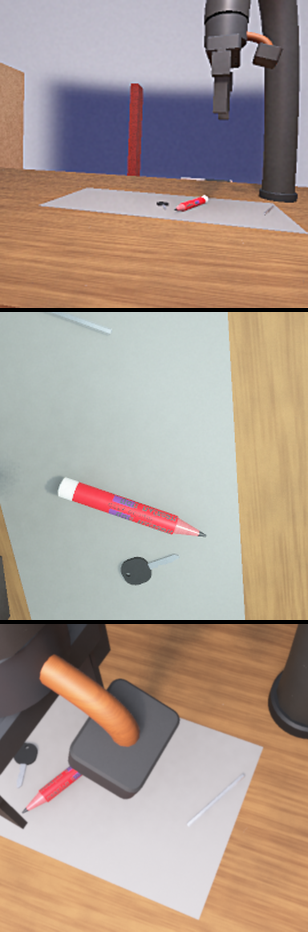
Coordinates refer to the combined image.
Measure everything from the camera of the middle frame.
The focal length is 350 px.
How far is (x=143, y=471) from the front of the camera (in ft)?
0.936

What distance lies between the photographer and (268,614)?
0.317 m

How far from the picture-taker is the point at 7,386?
274 mm

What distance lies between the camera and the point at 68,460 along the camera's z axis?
11.32 inches

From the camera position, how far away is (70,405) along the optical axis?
274mm

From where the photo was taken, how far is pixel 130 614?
0.327 meters

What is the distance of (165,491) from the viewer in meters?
0.289

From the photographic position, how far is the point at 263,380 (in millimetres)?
258

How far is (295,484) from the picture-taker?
11.00 inches
